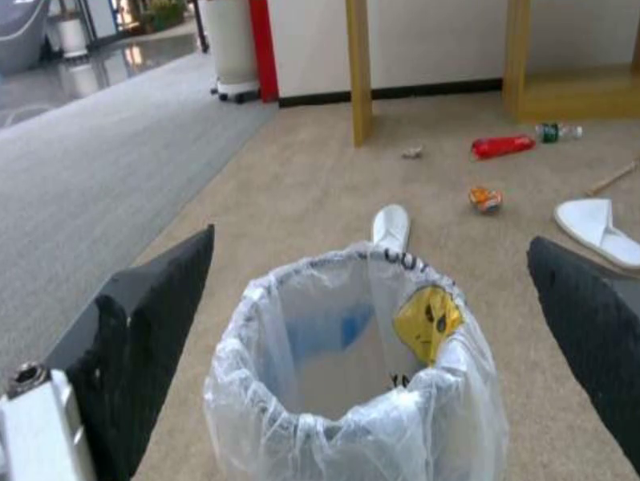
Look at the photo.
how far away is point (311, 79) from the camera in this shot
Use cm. ~218.2 centimetres.
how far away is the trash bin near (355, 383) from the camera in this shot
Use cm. ~53.9 centimetres.
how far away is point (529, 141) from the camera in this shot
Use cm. ~131.5 centimetres.
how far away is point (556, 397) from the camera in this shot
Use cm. ~60.2 centimetres.
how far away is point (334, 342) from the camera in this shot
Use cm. ~51.9 centimetres.
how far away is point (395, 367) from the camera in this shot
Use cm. ~48.5 centimetres.
